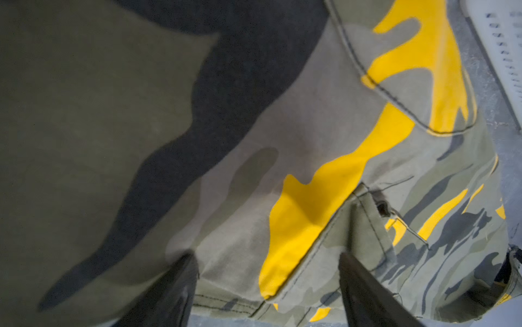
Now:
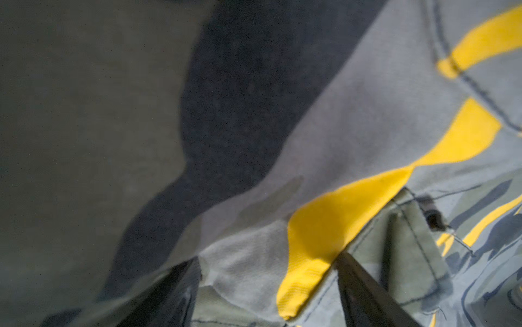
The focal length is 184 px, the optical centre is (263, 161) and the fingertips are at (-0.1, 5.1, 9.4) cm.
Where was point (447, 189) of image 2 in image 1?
[391, 181]
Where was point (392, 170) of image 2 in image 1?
[343, 156]
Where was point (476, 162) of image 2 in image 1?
[404, 155]
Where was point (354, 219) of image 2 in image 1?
[324, 207]
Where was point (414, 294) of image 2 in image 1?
[369, 266]
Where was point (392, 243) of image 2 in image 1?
[353, 228]
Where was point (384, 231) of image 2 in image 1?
[347, 218]
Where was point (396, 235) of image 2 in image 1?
[356, 221]
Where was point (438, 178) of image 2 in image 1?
[382, 172]
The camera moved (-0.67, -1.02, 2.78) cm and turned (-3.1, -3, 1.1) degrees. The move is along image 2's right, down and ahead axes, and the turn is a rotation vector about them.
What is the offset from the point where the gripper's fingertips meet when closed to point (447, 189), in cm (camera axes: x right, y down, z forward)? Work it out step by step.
Same point in image 1: (391, 181)
Lens distortion: small
Without the rotation = (391, 181) rotated by (3.1, 3, -1.1) degrees = (406, 169)
Shift in x = 406 - 447 = -41 px
Pixels from centre = 406 - 263 = 143 px
Depth = (focal length * move right - pixels from centre * move ahead) / shift = (184 * (-0.67) - 143 * 2.78) / (-41) = (-123.28 - 397.54) / (-41) = -520.82 / (-41) = 12.7 cm
Right of the camera = (x - centre x) * depth / focal length = (447 - 263) * 12.7 / 184 = 12.7 cm
Down from the camera = (y - centre y) * depth / focal length = (189 - 161) * 12.7 / 184 = 1.9 cm
From the fingertips = (right, down, depth) - fingertips = (12.7, 1.9, 12.7) - (-0.1, 5.1, 9.4) = (12.8, -3.2, 3.3) cm
If I closed now, would that point be between the fingertips? no
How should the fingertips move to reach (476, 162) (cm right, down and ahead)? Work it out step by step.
Same point in image 1: (404, 155)
Lens distortion: small
Without the rotation = (404, 155) rotated by (3.1, 3, -1.1) degrees = (420, 142)
Shift in x = 420 - 476 = -56 px
Pixels from centre = 420 - 263 = 157 px
Depth = (focal length * move right - pixels from centre * move ahead) / shift = (184 * (-0.67) - 157 * 2.78) / (-56) = (-123.28 - 436.46) / (-56) = -559.74 / (-56) = 10.0 cm
Right of the camera = (x - centre x) * depth / focal length = (476 - 263) * 10.0 / 184 = 11.6 cm
Down from the camera = (y - centre y) * depth / focal length = (162 - 161) * 10.0 / 184 = 0.1 cm
From the fingertips = (right, down, depth) - fingertips = (11.6, 0.1, 10.0) - (-0.1, 5.1, 9.4) = (11.7, -5.0, 0.6) cm
If I closed now, would that point be between the fingertips? no
